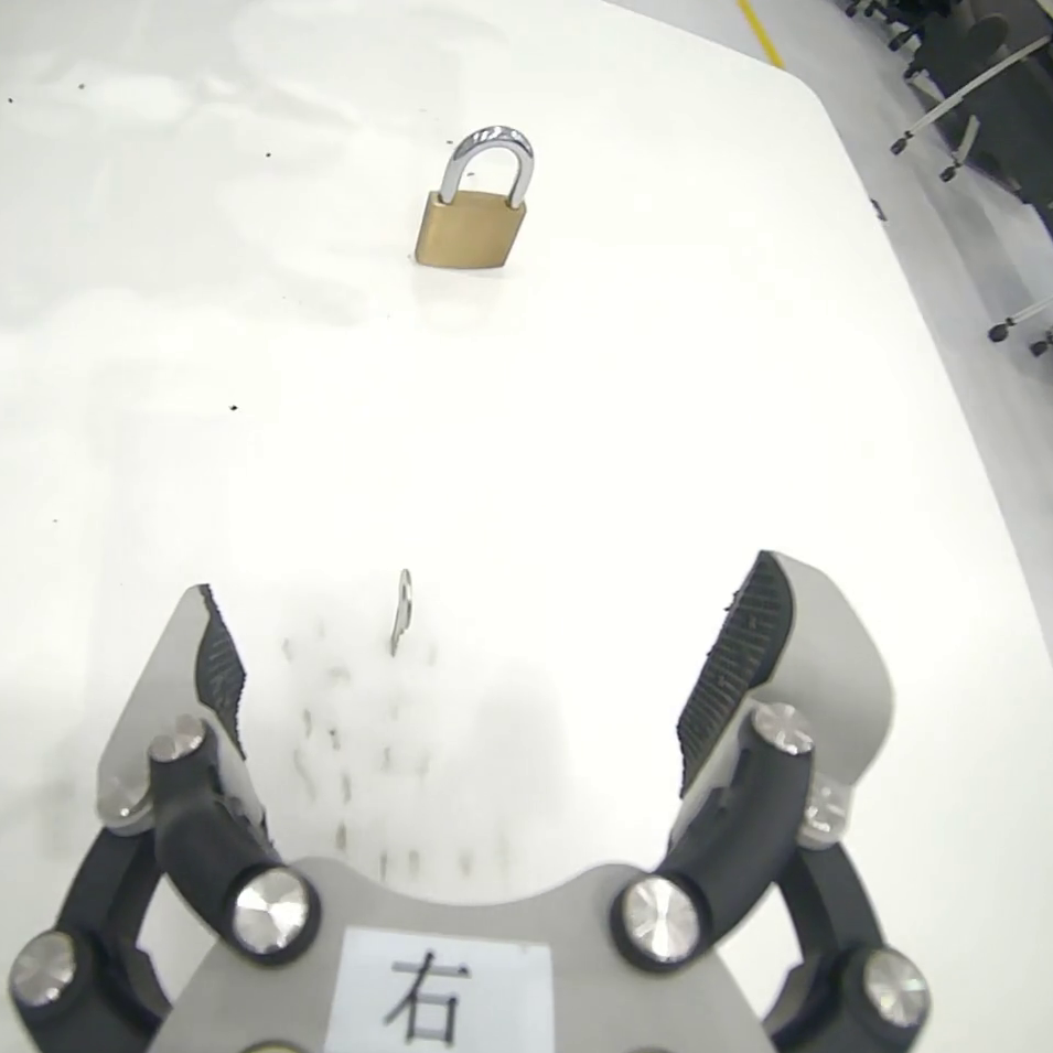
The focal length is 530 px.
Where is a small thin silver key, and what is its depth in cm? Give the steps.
Location: (401, 612)
Opposite edges: (397, 649), (409, 570)
Apparent span = √((409 - 397)² + (649 - 570)²) = 80 px
True span ≈ 2.9 cm
Distance from the camera = focal length · true span / apparent span = 530 · 2.9 / 80 = 19.2 cm
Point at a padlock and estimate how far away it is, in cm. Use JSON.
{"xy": [473, 215], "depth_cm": 22.6}
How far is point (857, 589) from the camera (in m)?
0.261
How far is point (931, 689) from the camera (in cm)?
25.6
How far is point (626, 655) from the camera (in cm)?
21.1
